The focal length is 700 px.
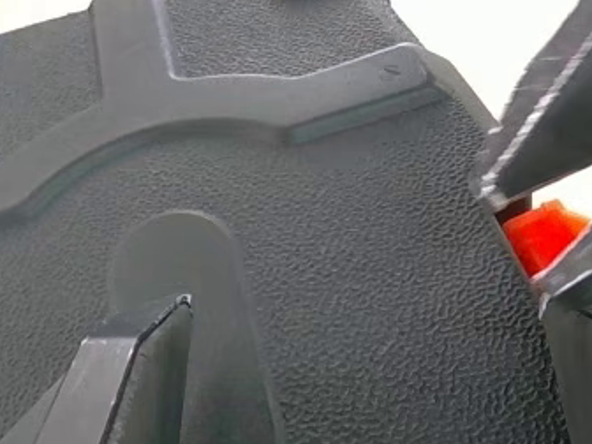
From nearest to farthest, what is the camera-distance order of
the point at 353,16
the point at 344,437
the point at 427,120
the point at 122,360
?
the point at 122,360
the point at 344,437
the point at 427,120
the point at 353,16

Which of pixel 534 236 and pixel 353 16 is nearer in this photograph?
pixel 534 236

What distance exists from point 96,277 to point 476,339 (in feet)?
0.228

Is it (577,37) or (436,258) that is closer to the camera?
(577,37)

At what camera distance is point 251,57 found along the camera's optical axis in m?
0.172

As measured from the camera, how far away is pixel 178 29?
187 millimetres

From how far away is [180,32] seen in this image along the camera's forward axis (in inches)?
7.33

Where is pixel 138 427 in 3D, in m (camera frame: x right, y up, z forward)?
(-0.017, -0.022, 0.073)

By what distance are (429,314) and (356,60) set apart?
0.221ft

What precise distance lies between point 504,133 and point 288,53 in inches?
3.39

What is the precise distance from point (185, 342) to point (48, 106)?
92 mm

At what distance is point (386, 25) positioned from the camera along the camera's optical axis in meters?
0.174

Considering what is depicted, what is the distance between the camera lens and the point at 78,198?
146mm

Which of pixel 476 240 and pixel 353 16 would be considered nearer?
pixel 476 240

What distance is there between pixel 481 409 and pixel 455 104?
6.8cm

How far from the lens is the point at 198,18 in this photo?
190mm

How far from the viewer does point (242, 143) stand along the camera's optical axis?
14.8 cm

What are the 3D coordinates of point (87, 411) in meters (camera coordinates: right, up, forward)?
(-0.021, -0.019, 0.068)

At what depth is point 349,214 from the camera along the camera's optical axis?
12.9 centimetres

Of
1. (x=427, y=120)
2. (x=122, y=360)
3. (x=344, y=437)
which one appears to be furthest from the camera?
(x=427, y=120)

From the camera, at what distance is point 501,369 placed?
0.102 m

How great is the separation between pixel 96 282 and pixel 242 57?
7.2 cm

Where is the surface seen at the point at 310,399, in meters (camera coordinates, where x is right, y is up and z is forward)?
(0.002, -0.027, 0.105)
